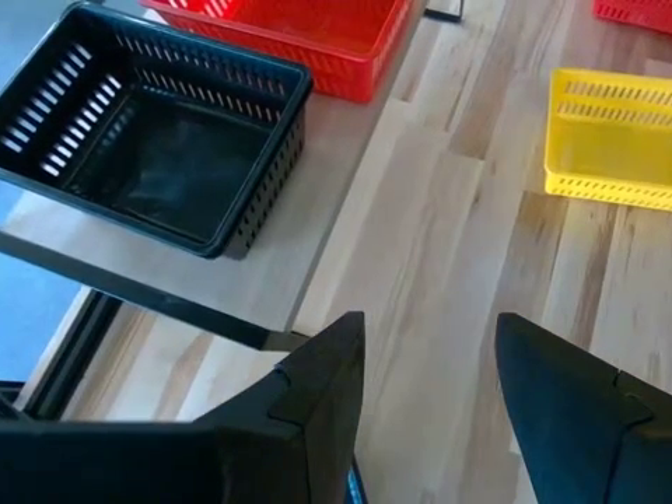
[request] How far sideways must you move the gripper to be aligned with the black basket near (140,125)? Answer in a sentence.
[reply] That's 180 millimeters to the left.
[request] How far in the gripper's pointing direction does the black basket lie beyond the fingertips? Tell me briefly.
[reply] 211 millimeters along the approach axis.
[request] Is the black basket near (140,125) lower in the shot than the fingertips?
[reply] No.
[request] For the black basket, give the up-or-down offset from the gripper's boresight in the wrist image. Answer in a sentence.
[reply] Shift 35 millimeters up to line up.
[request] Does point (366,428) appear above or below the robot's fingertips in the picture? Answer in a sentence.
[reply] In the picture, point (366,428) is below the robot's fingertips.
